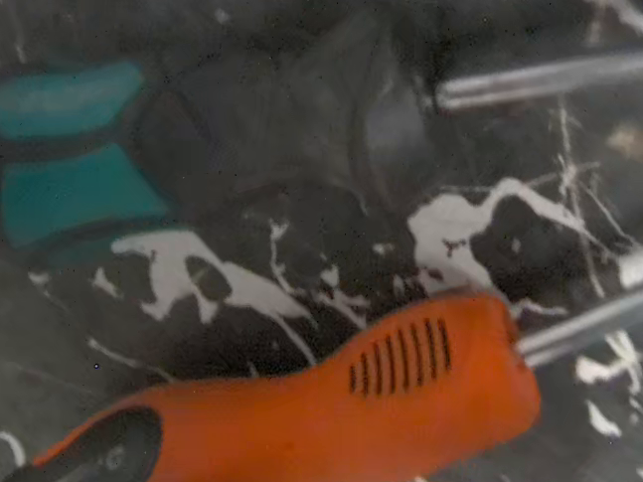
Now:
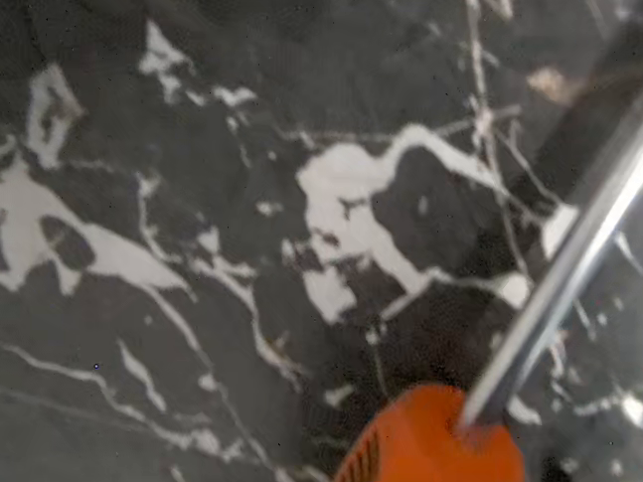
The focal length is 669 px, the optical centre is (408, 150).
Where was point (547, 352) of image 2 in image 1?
[624, 371]
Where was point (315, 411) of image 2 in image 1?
hidden
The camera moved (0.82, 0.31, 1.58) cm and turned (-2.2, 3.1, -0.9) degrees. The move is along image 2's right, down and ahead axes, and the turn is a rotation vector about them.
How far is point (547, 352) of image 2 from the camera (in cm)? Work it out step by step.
Same point in image 1: (624, 371)
Lens distortion: small, but non-square pixels can throw off triangulation
Estimated depth ≈ 8.4 cm
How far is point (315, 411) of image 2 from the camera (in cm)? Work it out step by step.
Same point in image 1: hidden, so can't triangulate
Estimated depth ≈ 9.3 cm
